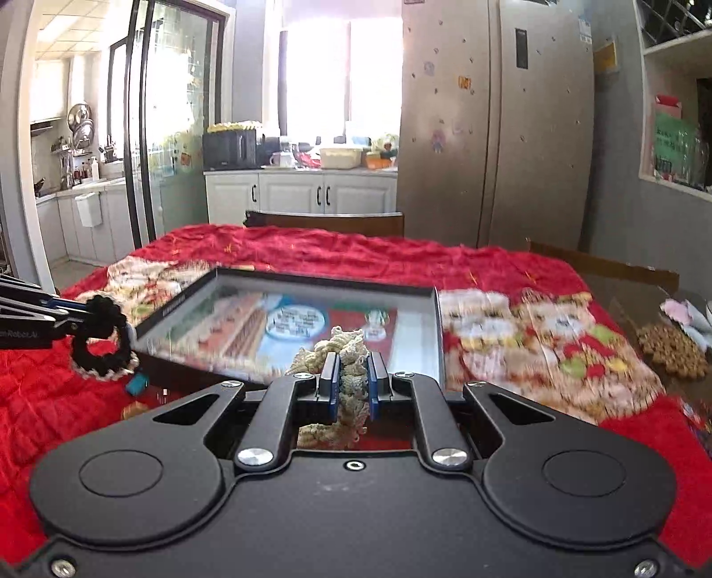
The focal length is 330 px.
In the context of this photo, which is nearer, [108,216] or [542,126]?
[542,126]

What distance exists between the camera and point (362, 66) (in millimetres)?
1970

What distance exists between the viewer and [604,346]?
1.102 ft

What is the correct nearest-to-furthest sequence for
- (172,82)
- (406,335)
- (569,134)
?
(406,335) → (569,134) → (172,82)

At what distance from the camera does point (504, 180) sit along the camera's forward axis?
1313 mm

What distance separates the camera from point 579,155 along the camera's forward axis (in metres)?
1.171

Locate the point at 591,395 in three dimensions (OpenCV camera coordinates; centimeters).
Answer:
(24.9, 12.2, 26.7)

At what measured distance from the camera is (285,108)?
7.328ft

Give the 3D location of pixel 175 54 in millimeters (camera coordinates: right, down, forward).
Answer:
(-1233, -1559, 1651)

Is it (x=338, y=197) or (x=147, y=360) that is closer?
(x=147, y=360)

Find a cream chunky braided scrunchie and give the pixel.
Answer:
(345, 356)

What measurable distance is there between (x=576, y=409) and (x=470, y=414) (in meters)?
0.275

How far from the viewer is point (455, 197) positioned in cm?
140.3

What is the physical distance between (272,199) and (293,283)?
5.590 feet

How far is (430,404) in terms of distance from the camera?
7.7 cm

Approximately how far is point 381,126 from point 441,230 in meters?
1.032

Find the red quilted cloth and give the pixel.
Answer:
(40, 400)

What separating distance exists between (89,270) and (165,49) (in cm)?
208.9

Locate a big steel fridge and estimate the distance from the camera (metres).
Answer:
[494,134], 1.252 metres

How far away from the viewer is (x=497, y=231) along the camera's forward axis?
1.401m
